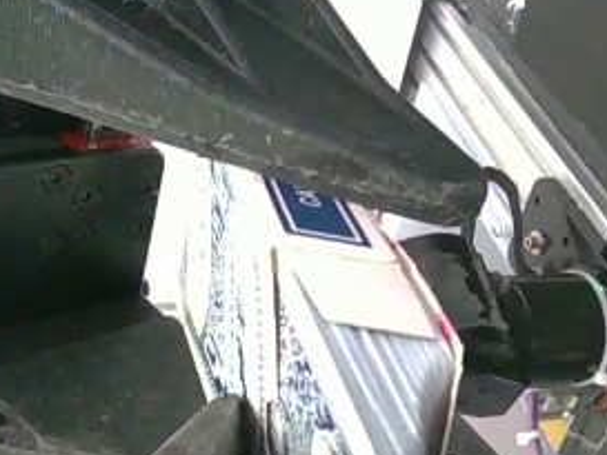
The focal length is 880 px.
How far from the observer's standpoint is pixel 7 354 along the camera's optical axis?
0.180 metres

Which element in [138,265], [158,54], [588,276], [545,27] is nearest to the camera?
[158,54]

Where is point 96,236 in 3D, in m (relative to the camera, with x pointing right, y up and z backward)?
(-0.045, -0.002, -0.192)

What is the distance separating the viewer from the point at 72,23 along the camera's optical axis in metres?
0.121

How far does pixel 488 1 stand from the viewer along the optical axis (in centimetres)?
60.2

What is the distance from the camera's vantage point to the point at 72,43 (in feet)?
0.401

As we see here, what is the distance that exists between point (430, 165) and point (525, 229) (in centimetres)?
44.5

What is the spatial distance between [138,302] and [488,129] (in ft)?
1.448

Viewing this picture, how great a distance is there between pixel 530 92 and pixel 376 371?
0.480 m

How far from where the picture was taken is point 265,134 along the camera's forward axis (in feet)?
0.407

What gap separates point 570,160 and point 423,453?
44.5cm

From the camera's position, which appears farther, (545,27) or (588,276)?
(545,27)

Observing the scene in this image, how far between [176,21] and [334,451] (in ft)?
0.250

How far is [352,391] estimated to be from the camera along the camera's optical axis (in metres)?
0.097

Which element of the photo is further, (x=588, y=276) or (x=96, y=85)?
(x=588, y=276)

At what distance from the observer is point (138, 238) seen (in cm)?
20.1

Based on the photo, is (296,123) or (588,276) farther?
(588,276)

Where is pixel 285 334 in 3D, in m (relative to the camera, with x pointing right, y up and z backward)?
(-0.002, -0.014, -0.116)

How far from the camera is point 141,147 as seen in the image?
19.0 cm

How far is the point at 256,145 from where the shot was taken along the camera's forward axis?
125 mm

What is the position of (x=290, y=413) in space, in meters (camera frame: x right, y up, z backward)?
(-0.002, -0.025, -0.117)

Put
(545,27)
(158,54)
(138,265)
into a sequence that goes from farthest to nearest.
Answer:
(545,27), (138,265), (158,54)

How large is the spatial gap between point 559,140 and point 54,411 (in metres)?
0.414
